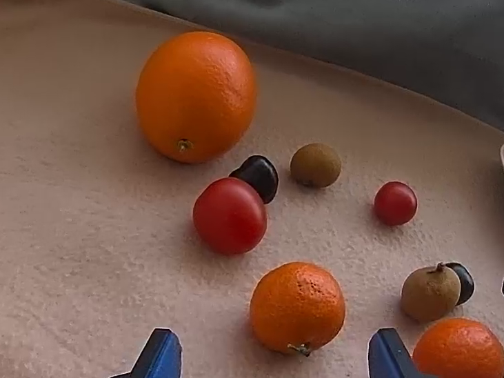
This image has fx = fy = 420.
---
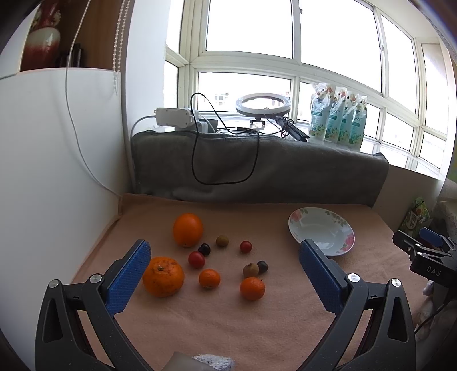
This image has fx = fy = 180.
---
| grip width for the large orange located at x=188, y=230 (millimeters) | 65 |
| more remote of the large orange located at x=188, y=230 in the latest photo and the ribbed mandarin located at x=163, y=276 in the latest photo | large orange |
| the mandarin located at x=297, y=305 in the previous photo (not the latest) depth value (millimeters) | 148 |
